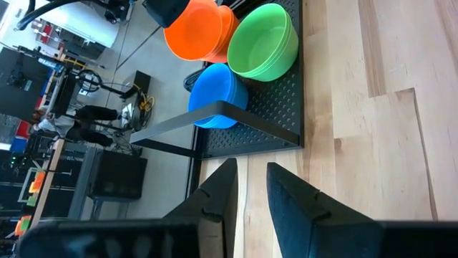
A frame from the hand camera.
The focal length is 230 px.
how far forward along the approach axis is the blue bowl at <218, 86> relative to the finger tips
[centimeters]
roughly 36.8cm
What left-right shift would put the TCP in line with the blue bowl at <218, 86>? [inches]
1.4in to the left
